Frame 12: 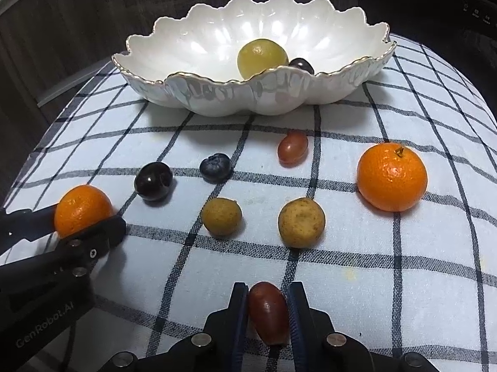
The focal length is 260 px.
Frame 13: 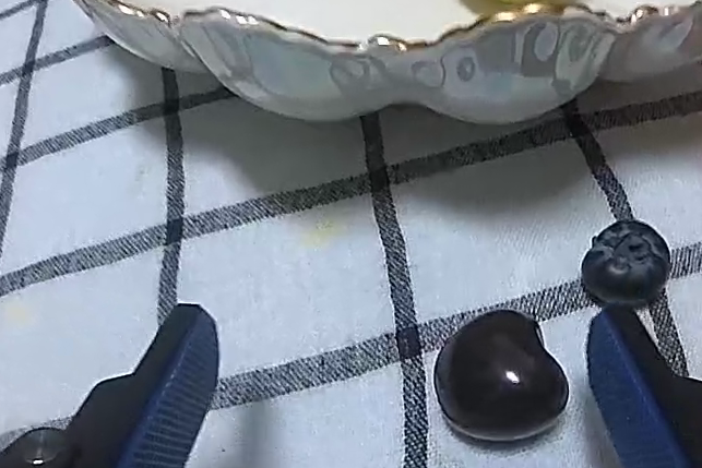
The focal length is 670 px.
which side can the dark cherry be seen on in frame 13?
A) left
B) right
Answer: B
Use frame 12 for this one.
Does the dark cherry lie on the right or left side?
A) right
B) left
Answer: B
